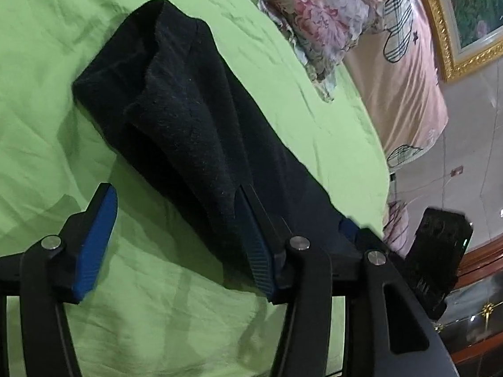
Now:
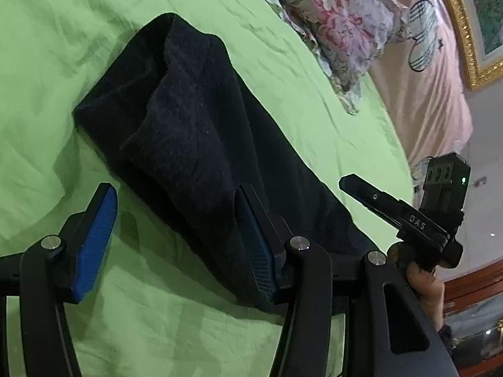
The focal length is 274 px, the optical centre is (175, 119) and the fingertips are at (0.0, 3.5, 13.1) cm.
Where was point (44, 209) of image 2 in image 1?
[48, 175]
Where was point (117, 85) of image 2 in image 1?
[112, 62]
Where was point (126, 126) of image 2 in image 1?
[121, 100]
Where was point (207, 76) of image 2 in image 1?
[194, 56]
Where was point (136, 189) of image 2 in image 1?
[130, 160]
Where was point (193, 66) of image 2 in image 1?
[182, 46]
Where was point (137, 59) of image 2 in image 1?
[128, 40]
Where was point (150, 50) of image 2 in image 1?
[140, 33]
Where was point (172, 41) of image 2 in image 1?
[162, 24]
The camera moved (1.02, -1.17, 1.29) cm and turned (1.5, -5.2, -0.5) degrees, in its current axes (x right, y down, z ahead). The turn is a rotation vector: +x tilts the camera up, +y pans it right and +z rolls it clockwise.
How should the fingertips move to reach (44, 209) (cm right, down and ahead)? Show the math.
Same point in image 1: (48, 175)
Lens distortion: too large to triangulate
Depth by eye ≈ 11.5 cm
Right of the camera ≈ -6.3 cm
Down from the camera ≈ 4.3 cm
Offset = (right, down, depth) − fingertips = (-6.3, 4.3, 11.5) − (0.0, 3.5, 13.1) = (-6.3, 0.8, -1.6) cm
Between the fingers? no
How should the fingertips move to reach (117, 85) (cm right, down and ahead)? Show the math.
Same point in image 1: (112, 62)
Lens distortion: small
Corrected for the turn = (112, 62) rotated by (-1.5, 5.2, 0.5) degrees = (138, 70)
Parallax in x = 138 − 117 = 21 px
Pixels from centre = 138 − 175 = -37 px
Depth = (focal length × move right − pixels from centre × move ahead) ÷ parallax = (274 × 1.02 − (-37) × 1.29) ÷ 21 = (279.48 − (-47.73)) ÷ 21 = 327.21 ÷ 21 = 15.6 cm
Right of the camera = (x − centre x) × depth ÷ focal length = (117 − 175) × 15.6 ÷ 274 = -3.3 cm
Down from the camera = (y − centre y) × depth ÷ focal length = (85 − 119) × 15.6 ÷ 274 = -1.9 cm
Offset = (right, down, depth) − fingertips = (-3.3, -1.9, 15.6) − (0.0, 3.5, 13.1) = (-3.3, -5.4, 2.5) cm
Between the fingers? no
